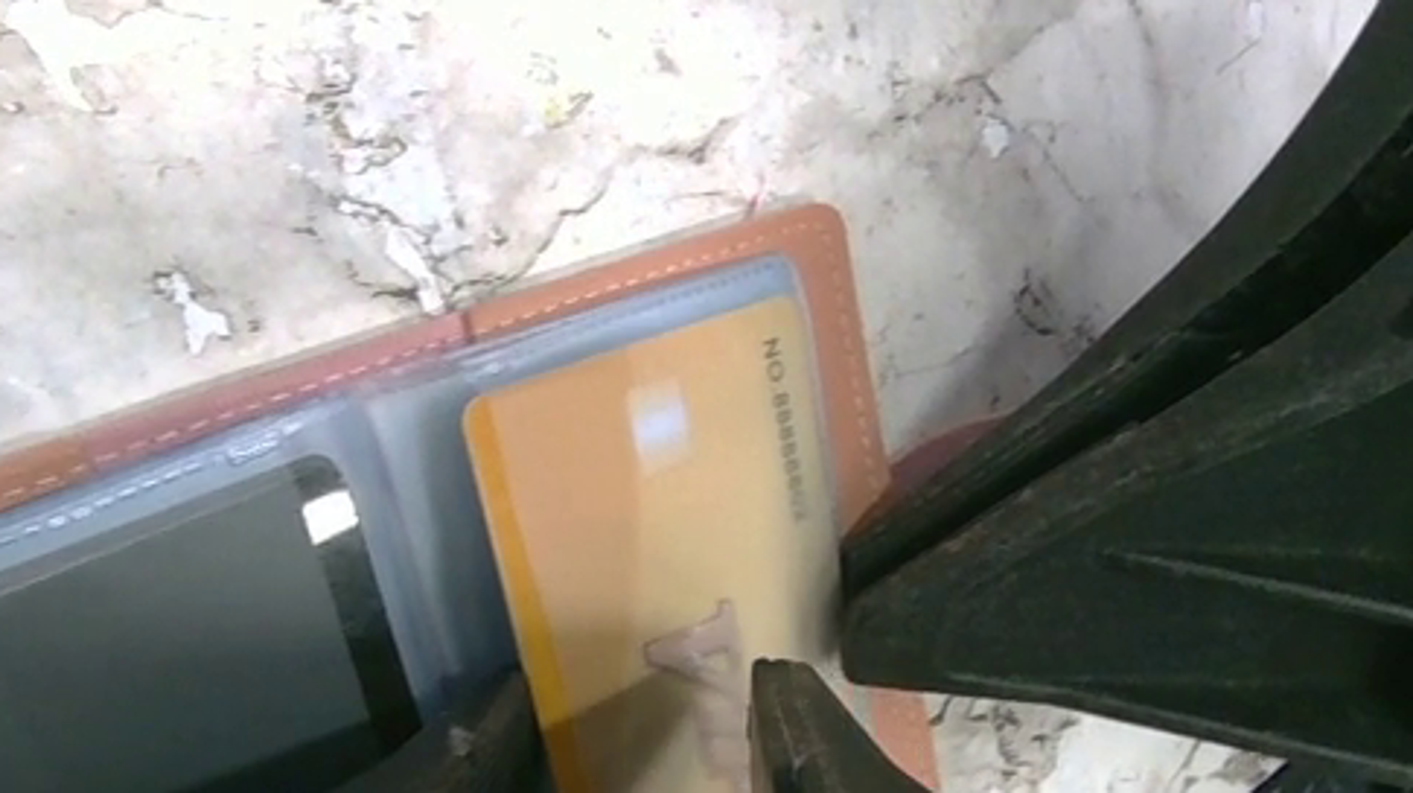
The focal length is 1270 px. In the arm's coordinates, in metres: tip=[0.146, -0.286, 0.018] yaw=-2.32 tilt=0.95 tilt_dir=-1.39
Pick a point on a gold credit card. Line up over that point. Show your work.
Gold credit card: at (651, 456)
Spot straight below the gripper: (602, 671)
Error right in the picture: about 0.007 m
Error up in the picture: about 0.026 m
Picture right, in the arm's axes = (cos(yaw), sin(yaw)) = (cos(-2.32), sin(-2.32)) = (-0.681, -0.732)
Picture up, in the arm's axes = (-sin(yaw), cos(yaw)) = (0.732, -0.681)
Move = error right * picture right + error up * picture up = 0.007 * (-0.681, -0.732) + 0.026 * (0.732, -0.681) = (0.014, -0.023) m
New position = tip + move = (0.146, -0.286) + (0.014, -0.023) = (0.160, -0.309) m
Distance to move = sqrt(0.014^2 + (-0.023)^2) = 0.027 m
Lined up already (within 0.02 m)? 0.027 >= 0.02, so no
